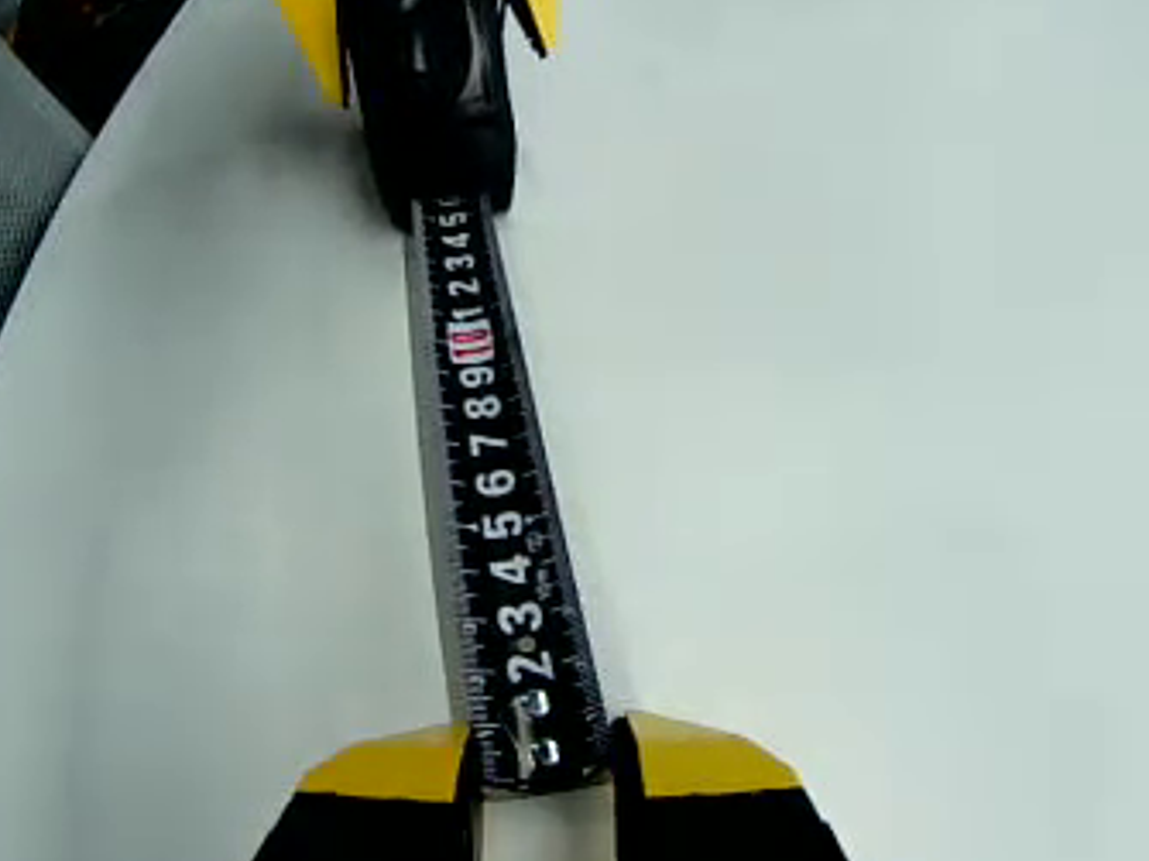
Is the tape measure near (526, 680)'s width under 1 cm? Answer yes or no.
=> no
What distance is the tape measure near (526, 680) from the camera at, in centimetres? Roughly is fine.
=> 12 cm, roughly.
